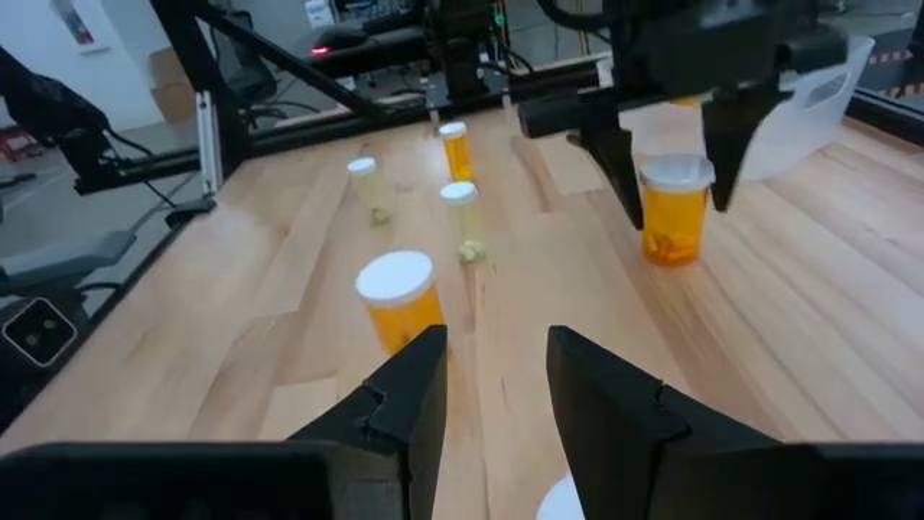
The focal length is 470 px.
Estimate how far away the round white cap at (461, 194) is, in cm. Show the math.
Physical size ≈ 2.7 cm
Opposite edges: (441, 194), (477, 194)
Size in pixels = 477 - 441 = 36 px
Distance = focal length * physical size / size in pixels = 470 * 2.7 / 36 = 35.2 cm
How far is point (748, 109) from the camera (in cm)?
27.5
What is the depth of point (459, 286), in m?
0.36
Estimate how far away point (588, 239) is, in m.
0.37
